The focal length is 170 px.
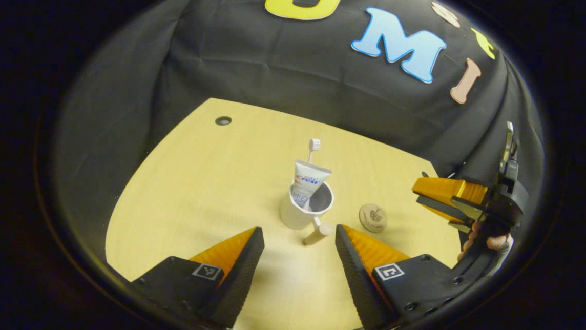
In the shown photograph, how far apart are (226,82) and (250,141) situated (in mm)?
443

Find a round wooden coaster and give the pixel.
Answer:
(372, 217)

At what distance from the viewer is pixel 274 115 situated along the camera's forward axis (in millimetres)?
621

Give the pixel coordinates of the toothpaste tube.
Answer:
[308,182]

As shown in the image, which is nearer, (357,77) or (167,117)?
(357,77)

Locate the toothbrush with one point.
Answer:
(314, 147)

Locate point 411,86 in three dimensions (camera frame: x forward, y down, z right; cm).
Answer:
(51.9, -41.0, 55.0)

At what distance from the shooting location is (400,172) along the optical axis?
56.3 cm

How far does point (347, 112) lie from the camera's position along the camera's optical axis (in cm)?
69.1

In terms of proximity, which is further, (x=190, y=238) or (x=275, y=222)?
(x=275, y=222)

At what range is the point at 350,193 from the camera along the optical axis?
1.409ft

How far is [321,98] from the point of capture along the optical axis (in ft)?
2.178

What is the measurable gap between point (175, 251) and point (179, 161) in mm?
257

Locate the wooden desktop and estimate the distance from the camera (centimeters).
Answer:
[199,188], 32.1 centimeters

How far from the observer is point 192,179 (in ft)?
1.082

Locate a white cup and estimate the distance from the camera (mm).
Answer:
[299, 213], 263 mm

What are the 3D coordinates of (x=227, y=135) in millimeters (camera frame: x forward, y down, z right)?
(468, -104, -205)

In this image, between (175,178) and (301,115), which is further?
(301,115)

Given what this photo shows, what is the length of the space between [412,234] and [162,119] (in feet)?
4.581

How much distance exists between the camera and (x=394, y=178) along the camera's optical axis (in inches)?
20.88

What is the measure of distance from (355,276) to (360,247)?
3.2cm

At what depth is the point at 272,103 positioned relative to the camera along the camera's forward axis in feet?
2.326
